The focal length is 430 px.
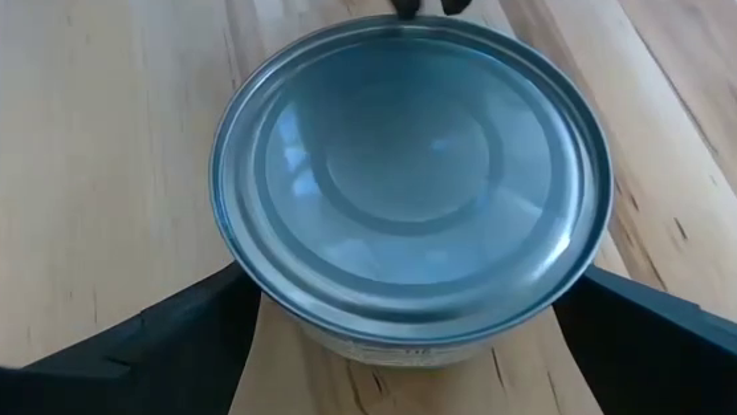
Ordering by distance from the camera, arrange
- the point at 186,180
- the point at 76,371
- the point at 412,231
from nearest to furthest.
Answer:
the point at 76,371 → the point at 412,231 → the point at 186,180

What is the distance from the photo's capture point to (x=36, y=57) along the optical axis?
0.474 feet

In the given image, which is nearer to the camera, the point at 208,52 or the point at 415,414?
the point at 415,414

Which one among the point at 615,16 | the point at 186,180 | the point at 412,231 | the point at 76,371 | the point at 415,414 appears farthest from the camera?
the point at 615,16

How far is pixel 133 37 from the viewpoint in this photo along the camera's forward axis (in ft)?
0.487

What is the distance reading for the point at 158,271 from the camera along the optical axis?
0.397 ft

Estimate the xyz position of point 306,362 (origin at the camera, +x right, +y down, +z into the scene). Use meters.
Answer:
(-0.016, 0.041, 0.114)

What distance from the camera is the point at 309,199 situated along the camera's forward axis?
8.8cm

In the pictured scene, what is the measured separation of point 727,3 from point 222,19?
18.7cm

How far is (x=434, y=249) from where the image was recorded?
0.083 meters

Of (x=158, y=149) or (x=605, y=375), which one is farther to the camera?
(x=158, y=149)

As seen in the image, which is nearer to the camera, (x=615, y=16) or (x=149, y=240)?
(x=149, y=240)

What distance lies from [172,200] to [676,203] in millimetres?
153

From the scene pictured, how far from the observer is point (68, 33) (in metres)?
0.148

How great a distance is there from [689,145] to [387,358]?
0.125 m

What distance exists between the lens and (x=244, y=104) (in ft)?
0.316

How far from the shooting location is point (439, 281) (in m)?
0.080

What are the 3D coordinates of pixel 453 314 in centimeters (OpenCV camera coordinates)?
(1.5, 1.9, 7.6)

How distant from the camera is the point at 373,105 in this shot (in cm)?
9.8

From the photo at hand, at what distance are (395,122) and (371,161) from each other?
1.1 centimetres

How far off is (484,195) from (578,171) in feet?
0.065

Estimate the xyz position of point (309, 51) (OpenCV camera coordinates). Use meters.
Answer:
(-0.014, -0.037, 0.102)

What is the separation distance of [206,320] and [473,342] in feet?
0.156
